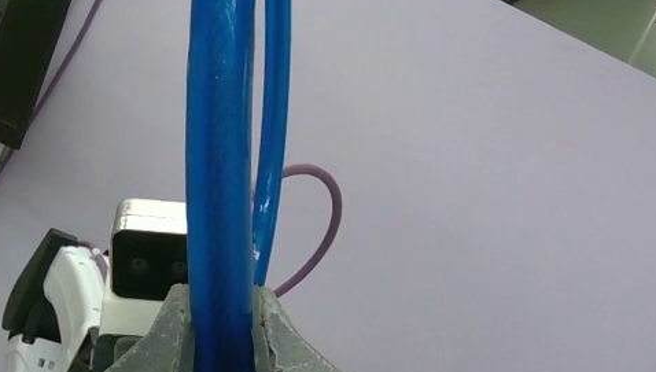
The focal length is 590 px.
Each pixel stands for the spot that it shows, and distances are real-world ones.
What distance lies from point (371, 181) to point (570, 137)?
11.03 inches

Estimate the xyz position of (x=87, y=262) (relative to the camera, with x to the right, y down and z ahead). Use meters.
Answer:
(-0.208, 0.066, 0.485)

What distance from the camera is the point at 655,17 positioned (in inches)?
71.58

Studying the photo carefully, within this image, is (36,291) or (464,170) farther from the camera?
(464,170)

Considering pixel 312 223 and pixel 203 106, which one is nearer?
pixel 203 106

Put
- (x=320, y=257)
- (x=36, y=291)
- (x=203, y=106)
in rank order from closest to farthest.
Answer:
1. (x=203, y=106)
2. (x=36, y=291)
3. (x=320, y=257)

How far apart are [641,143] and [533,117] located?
0.157m

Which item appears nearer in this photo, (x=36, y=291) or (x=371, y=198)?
(x=36, y=291)

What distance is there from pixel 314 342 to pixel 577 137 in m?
0.458

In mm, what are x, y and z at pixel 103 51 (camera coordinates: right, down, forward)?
(-304, -183, 781)

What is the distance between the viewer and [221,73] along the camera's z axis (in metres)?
0.105

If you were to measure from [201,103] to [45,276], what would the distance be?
502mm

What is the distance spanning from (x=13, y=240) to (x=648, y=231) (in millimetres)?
886

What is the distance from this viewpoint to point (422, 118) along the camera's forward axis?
849 millimetres

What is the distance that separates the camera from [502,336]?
0.871 m

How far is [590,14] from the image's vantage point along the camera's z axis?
217.7 cm

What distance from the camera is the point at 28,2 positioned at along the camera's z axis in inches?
25.62

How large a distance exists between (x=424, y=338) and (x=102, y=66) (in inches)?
23.04

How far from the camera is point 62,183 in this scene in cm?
77.2

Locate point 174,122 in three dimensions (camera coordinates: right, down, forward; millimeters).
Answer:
(-209, -86, 796)

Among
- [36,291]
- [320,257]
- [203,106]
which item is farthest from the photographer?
[320,257]

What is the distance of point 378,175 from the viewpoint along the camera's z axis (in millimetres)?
841

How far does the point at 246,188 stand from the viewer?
108mm
